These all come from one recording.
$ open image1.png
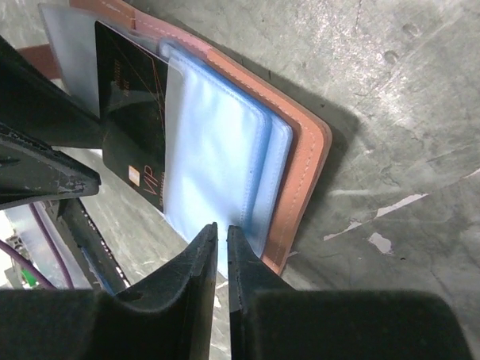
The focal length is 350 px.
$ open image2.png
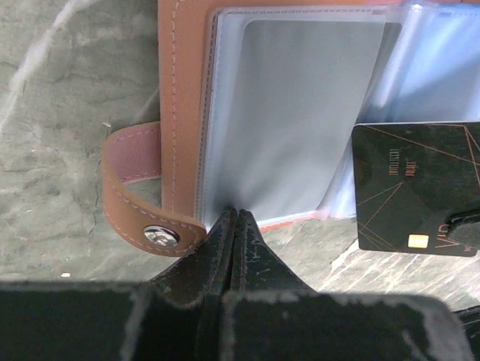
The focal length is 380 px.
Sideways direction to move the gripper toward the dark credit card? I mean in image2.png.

Right.

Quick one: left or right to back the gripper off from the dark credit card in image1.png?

Right.

